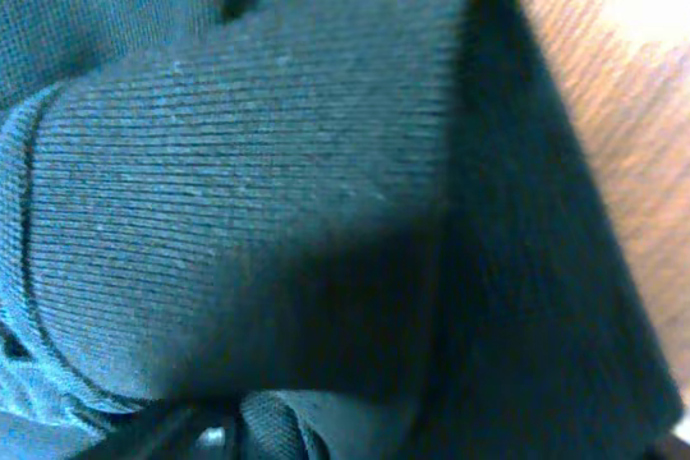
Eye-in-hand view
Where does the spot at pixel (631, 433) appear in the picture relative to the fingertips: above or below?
below
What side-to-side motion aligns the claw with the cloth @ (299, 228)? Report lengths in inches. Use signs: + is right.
-0.7
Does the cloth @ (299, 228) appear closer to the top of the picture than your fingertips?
yes
